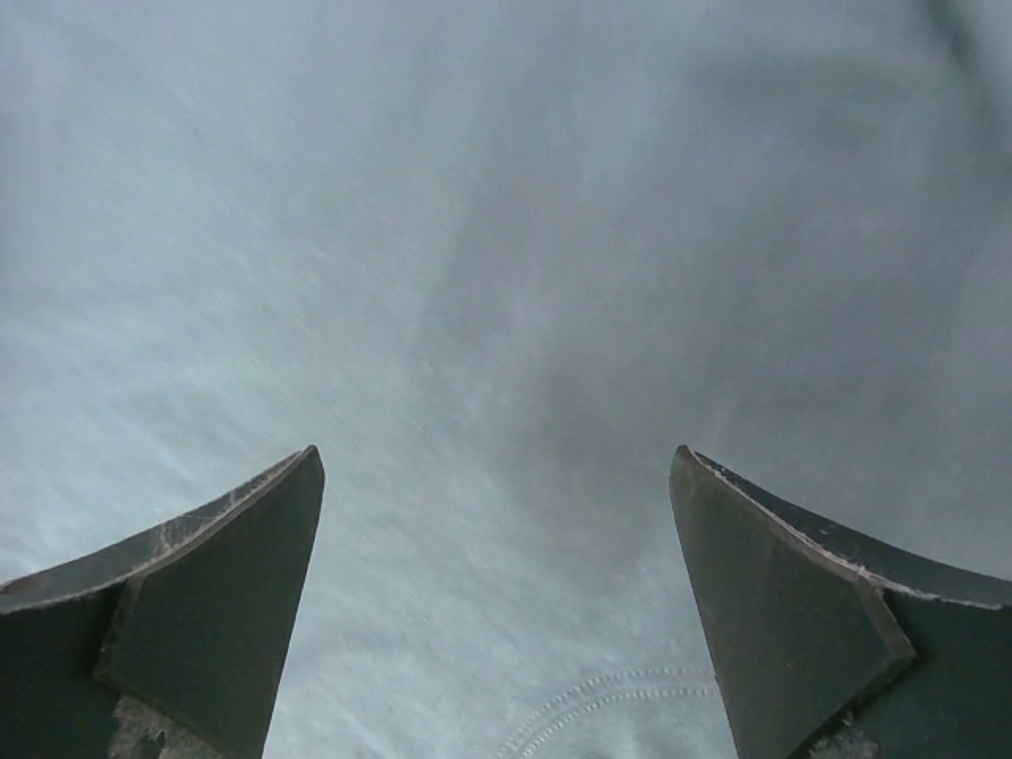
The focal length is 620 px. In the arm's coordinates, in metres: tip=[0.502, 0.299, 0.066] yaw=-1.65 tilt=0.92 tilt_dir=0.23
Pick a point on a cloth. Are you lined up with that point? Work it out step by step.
Cloth: pixel (497, 252)
Going straight down, the gripper lands at: (552, 446)
Offset right in the image ≈ -0.017 m
Offset up in the image ≈ 0.062 m
Image right, in the arm's axes = (cos(yaw), sin(yaw)) = (cos(-1.65), sin(-1.65)) = (-0.079, -0.997)
Image up, in the arm's axes = (-sin(yaw), cos(yaw)) = (0.997, -0.079)
Move = offset right * image right + offset up * image up = -0.017 * (-0.079, -0.997) + 0.062 * (0.997, -0.079) = (0.063, 0.012) m
Goal = tip + move = (0.502, 0.299) + (0.063, 0.012) = (0.565, 0.311) m
Distance to move = sqrt(0.063^2 + 0.012^2) = 0.064 m
Lined up (within 0.02 m)? 0.064 >= 0.02, so no
